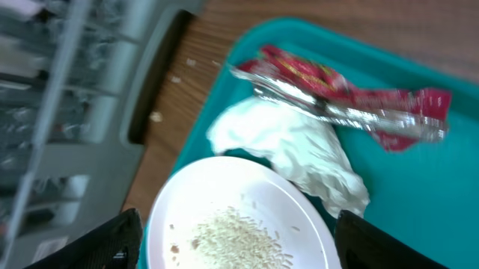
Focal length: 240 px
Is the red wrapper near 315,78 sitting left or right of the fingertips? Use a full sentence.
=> With respect to the fingers, the red wrapper near 315,78 is located on the right.
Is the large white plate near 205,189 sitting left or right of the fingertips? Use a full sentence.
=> With respect to the fingers, the large white plate near 205,189 is located on the left.
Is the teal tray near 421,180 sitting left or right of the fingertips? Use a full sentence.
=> With respect to the fingers, the teal tray near 421,180 is located on the right.
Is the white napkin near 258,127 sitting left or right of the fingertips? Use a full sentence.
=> With respect to the fingers, the white napkin near 258,127 is located on the right.
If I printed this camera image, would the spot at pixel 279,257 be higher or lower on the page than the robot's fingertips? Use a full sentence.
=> The spot at pixel 279,257 is lower in the camera image.
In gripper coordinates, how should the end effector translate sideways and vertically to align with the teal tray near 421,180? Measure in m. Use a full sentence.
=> To center the teal tray near 421,180 on the tool axis, the gripper moves 0.124 m right and 0.025 m down.
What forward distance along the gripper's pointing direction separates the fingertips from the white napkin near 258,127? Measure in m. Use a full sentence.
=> In the pointing direction, the distance still to close between the jaws and the white napkin near 258,127 is 0.104 m.
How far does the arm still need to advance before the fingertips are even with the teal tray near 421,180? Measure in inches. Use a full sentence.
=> In the gripper's forward direction, the gap from the tips to the teal tray near 421,180 measures 2.5 in.
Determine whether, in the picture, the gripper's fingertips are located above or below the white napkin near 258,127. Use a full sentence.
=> In the picture, the gripper's fingertips are below the white napkin near 258,127.
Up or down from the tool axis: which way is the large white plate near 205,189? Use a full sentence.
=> To aim directly at the large white plate near 205,189, the end effector must shift, in its own frame, down.
